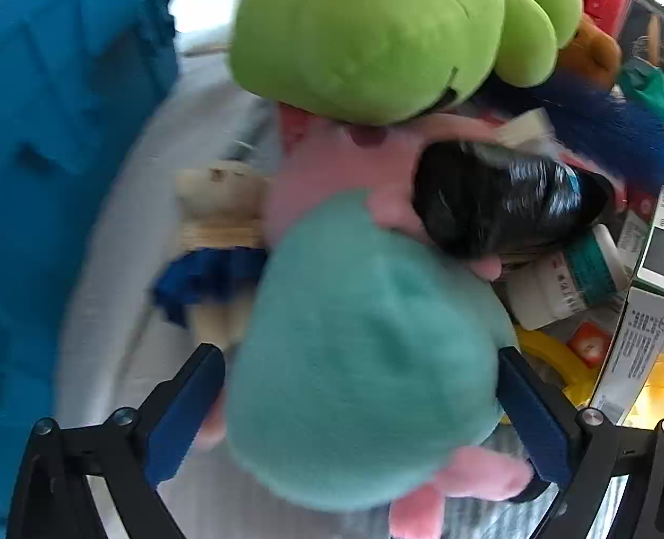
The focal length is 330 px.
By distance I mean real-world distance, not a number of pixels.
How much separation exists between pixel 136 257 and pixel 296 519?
176 millimetres

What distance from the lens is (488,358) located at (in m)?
0.086

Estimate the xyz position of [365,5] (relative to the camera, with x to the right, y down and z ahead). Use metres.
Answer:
(0.009, -0.082, 0.077)

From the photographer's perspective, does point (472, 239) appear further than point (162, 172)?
No

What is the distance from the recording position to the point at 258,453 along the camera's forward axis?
7.8 centimetres

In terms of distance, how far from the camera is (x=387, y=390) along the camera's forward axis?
0.258 feet

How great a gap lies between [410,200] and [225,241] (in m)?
0.097

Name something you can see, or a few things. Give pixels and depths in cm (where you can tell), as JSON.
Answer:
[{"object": "teal dress", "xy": [354, 353], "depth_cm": 8.1}, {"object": "blue bin", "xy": [36, 162]}]

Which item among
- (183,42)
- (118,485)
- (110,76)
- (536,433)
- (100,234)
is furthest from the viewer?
(183,42)

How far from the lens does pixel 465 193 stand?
3.27 inches

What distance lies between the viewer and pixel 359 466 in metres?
0.073

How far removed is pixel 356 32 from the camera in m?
0.083

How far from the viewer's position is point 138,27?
0.143 m

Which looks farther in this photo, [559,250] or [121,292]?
[121,292]

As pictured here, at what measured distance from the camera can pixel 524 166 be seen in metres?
0.085

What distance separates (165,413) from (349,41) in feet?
0.393

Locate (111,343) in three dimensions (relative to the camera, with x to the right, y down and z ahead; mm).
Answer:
(-131, 45, 158)

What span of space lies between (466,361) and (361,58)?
99 mm
